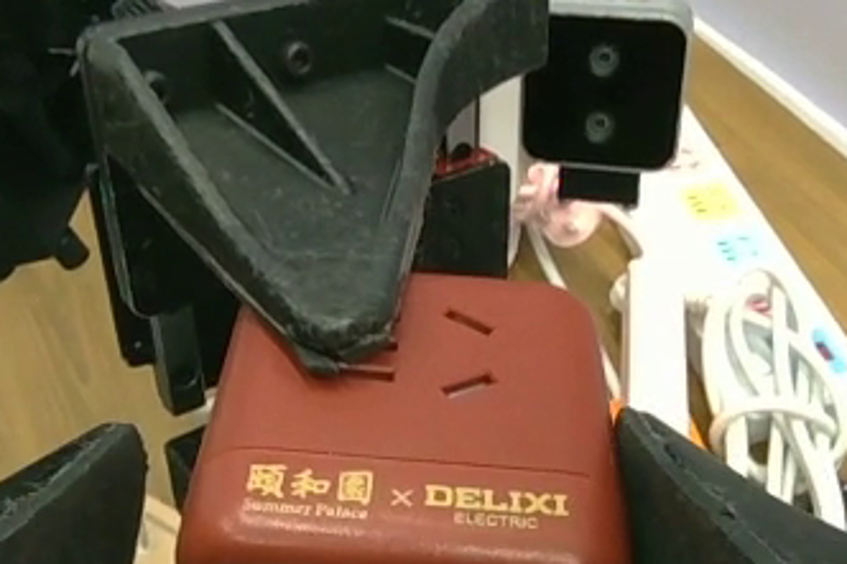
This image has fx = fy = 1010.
[INFO] measured fingertip distance to the cube at (406, 519): 3.2 centimeters.
